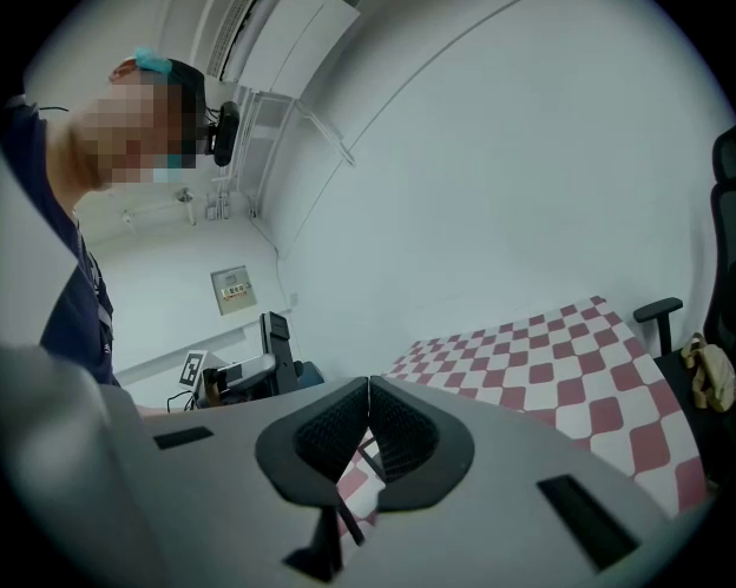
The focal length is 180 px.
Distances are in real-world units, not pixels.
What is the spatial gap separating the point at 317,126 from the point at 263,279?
6.103 ft

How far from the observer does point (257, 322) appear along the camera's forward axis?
2.008 m

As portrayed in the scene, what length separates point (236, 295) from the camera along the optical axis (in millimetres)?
1912

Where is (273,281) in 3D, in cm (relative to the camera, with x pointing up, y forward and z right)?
(17.0, 223.0, -127.7)

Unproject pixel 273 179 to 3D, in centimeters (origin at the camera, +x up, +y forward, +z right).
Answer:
(137.7, 177.9, -115.3)

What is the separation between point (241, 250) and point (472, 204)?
2.574 meters

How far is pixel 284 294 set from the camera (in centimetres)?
227.5

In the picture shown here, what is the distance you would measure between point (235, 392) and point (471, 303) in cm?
93.2

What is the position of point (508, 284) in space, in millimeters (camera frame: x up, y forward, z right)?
(39, 664, 622)

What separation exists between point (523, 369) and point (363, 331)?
115.9cm

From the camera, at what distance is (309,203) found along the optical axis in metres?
1.490

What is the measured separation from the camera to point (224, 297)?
1.819 m

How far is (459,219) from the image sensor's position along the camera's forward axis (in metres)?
0.738

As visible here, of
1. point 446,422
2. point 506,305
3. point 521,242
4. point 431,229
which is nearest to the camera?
point 446,422

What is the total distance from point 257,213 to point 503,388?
122.97 inches

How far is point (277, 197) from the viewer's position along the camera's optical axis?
1882mm

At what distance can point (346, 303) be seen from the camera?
150.9 centimetres

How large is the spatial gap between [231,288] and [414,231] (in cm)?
219.1

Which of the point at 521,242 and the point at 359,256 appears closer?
the point at 521,242

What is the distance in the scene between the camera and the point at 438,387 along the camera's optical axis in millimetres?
557

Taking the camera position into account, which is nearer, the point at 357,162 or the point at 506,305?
the point at 506,305

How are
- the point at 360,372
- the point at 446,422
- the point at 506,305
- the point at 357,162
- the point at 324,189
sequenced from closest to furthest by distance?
the point at 446,422 < the point at 506,305 < the point at 357,162 < the point at 324,189 < the point at 360,372
